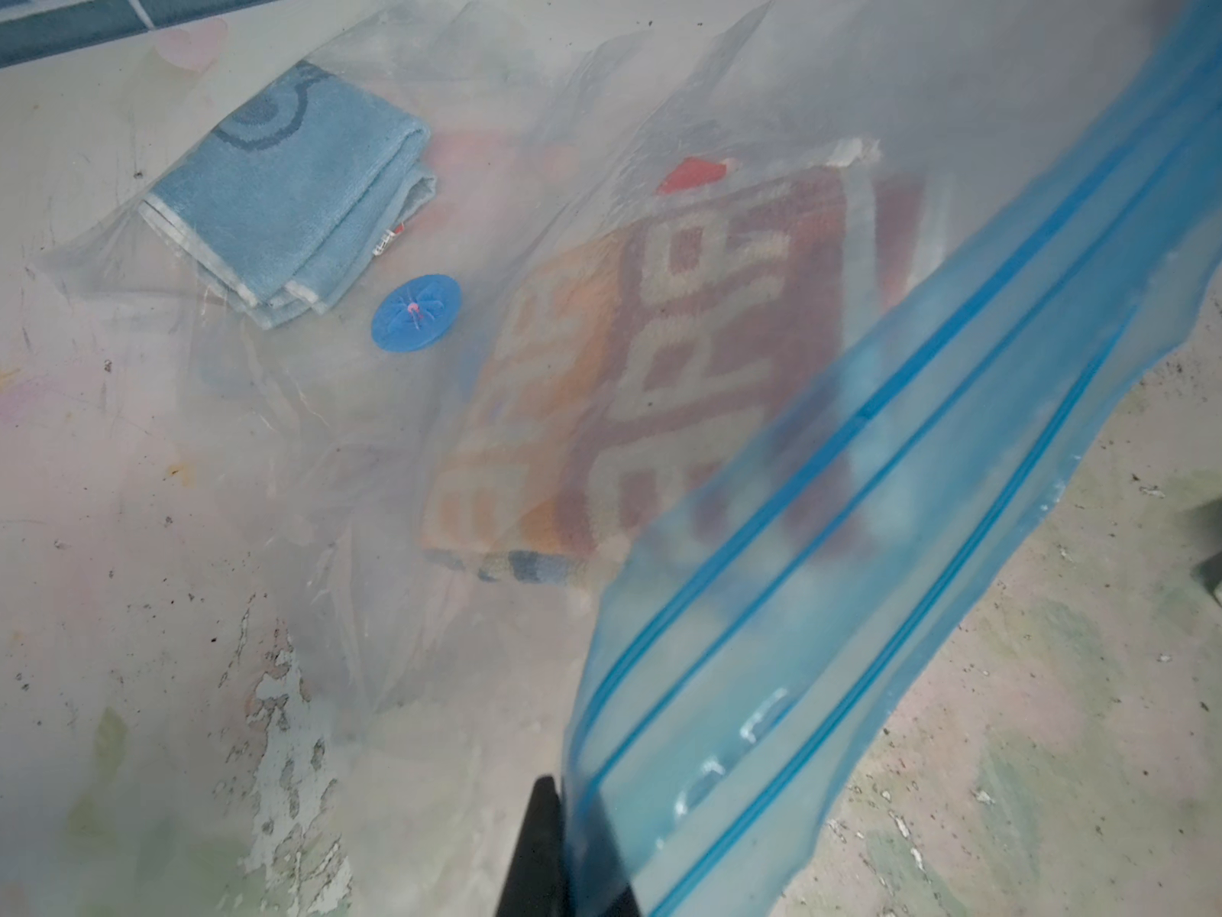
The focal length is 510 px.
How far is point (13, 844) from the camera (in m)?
0.235
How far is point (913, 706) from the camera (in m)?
0.240
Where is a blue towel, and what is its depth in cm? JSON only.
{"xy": [287, 196], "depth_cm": 29.2}
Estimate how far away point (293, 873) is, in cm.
22.9
